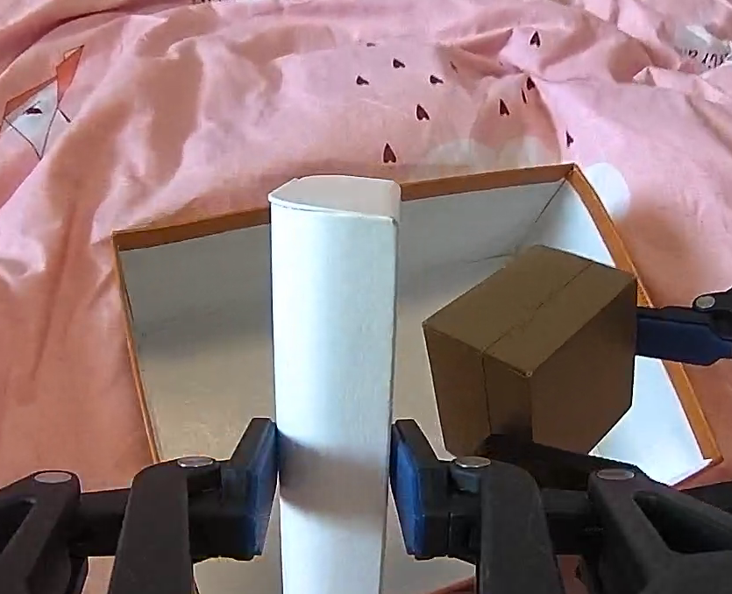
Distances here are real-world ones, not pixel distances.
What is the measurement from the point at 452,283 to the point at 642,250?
0.139 m

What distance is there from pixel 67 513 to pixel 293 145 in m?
0.384

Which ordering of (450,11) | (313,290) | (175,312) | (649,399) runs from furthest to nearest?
(450,11), (175,312), (649,399), (313,290)

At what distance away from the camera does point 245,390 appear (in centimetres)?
39.9

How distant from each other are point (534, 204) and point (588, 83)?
0.172m

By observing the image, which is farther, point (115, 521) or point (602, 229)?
point (602, 229)

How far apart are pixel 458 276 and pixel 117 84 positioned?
291 millimetres

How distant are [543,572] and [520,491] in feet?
0.073

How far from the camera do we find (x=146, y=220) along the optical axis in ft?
1.330

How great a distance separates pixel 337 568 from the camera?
0.450 ft

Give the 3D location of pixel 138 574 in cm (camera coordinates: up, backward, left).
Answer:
(-3.3, -6.9, 2.7)

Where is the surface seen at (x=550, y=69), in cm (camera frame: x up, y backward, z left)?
(20.1, -54.3, -16.5)

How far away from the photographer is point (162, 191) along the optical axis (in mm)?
422

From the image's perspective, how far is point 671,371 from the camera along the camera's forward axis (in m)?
0.333

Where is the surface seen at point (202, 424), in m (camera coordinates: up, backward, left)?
(-0.077, -0.378, 0.097)

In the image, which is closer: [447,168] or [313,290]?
[313,290]

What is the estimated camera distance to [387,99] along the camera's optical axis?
18.40 inches

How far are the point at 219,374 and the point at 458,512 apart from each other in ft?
1.035

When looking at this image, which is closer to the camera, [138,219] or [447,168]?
[138,219]

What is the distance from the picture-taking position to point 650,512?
0.284 ft

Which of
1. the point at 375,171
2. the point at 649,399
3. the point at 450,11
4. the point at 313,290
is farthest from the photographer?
the point at 450,11

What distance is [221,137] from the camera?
1.477ft

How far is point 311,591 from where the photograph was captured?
0.139m
